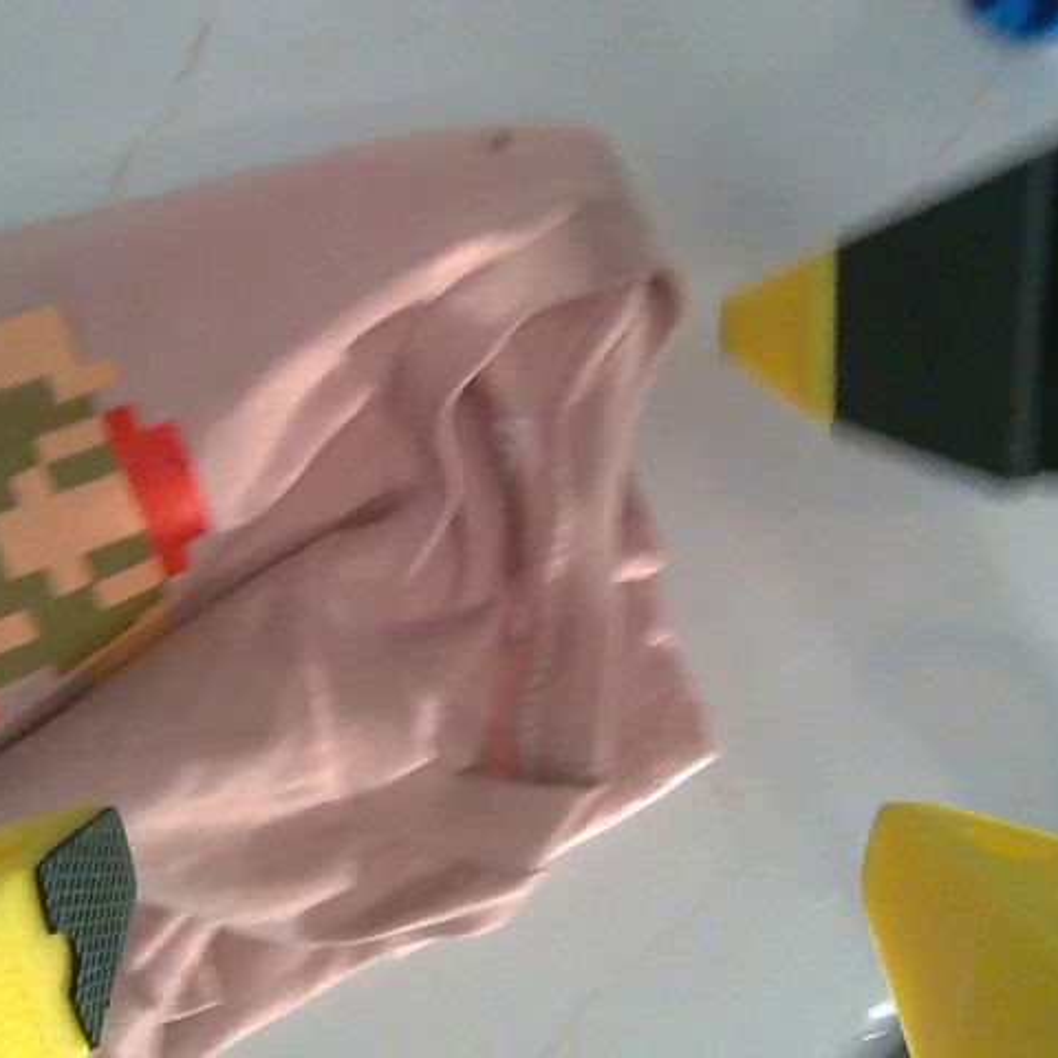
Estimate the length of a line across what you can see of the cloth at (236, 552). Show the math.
Real size ≈ 21.6 cm
Endpoints: (163, 196), (326, 984)
Size in pixels = √((326 − 163)² + (984 − 196)²) = 805 px
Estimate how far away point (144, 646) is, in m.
0.199
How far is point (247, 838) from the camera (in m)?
0.201
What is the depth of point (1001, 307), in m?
0.147
